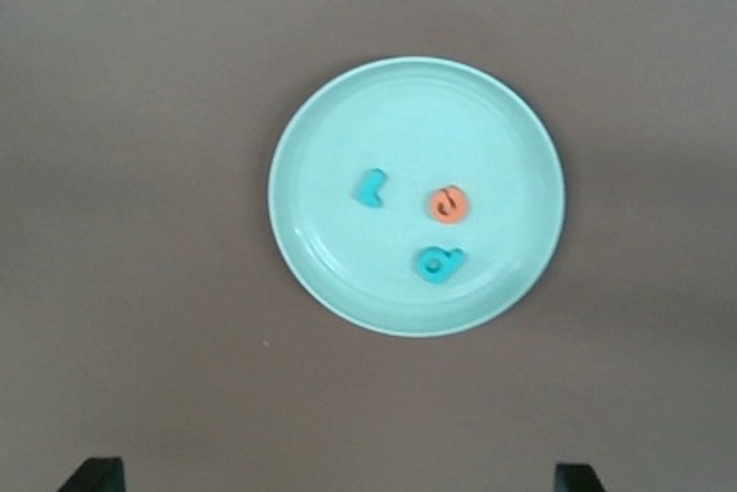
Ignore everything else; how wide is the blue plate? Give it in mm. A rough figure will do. 197
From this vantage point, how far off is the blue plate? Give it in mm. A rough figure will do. 499
